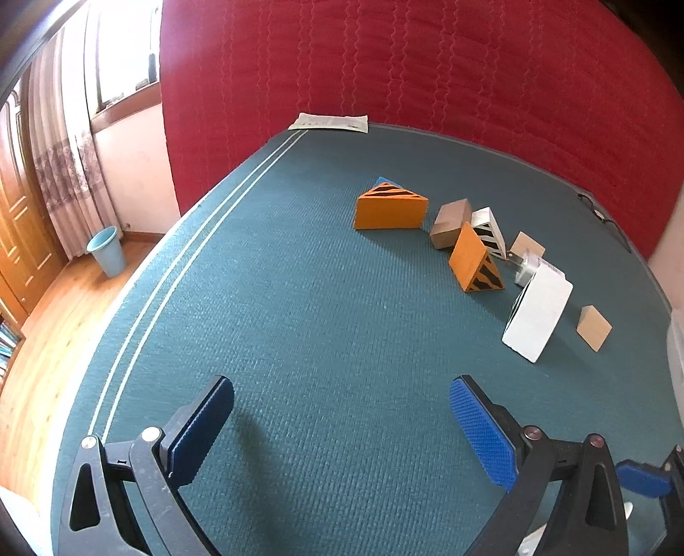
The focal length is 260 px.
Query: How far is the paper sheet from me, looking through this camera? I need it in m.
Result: About 0.417 m
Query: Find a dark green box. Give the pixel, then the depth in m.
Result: Not in frame
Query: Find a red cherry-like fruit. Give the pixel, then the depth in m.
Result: Not in this picture
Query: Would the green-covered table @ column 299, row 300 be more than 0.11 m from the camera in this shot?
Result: Yes
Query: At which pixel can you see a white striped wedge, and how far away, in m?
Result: column 487, row 233, 0.187 m
